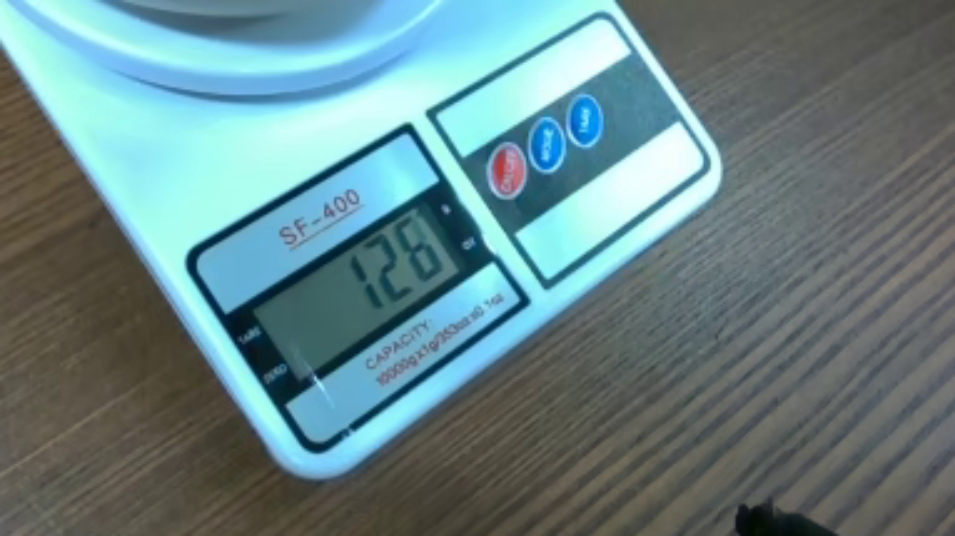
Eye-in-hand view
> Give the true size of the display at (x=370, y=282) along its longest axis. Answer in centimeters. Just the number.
4.9
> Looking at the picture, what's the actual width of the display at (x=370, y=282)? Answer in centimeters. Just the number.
2.0
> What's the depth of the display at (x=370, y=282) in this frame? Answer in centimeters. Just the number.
19.7
